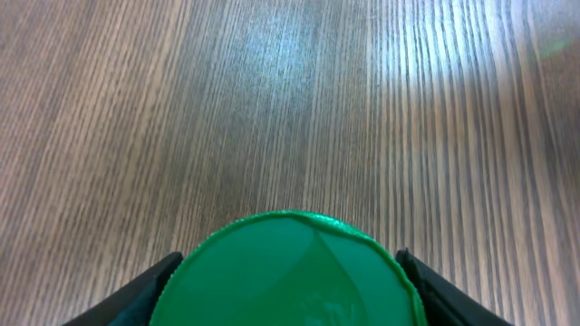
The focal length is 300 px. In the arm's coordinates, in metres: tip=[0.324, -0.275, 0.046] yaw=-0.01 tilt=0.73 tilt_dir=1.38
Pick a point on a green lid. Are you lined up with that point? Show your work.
Green lid: pixel (288, 268)
Where the gripper would land if lowered straight down: (287, 267)
Gap right in the picture ≈ -0.004 m
Gap up in the picture ≈ 0.002 m
Picture right, in the arm's axes = (cos(yaw), sin(yaw)) = (cos(-0.01), sin(-0.01)) = (1.000, -0.010)
Picture up, in the arm's axes = (-sin(yaw), cos(yaw)) = (0.010, 1.000)
Move = gap right × picture right + gap up × picture up = -0.004 × (1.000, -0.010) + 0.002 × (0.010, 1.000) = (-0.004, 0.002) m
Target = tip + move = (0.324, -0.275) + (-0.004, 0.002) = (0.320, -0.273) m
Distance to move = √((-0.004)² + 0.002²) = 0.004 m
Lined up (within 0.02 m)? 0.004 < 0.02, so yes
